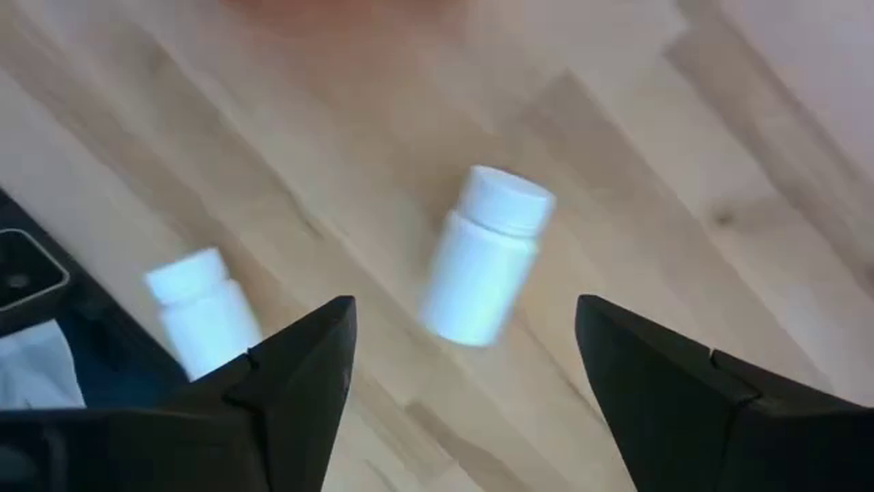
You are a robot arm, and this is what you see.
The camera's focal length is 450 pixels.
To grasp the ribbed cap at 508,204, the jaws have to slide right.
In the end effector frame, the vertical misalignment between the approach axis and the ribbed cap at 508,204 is 0.009 m up.
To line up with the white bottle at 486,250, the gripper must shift right.
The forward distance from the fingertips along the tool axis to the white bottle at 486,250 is 0.069 m.
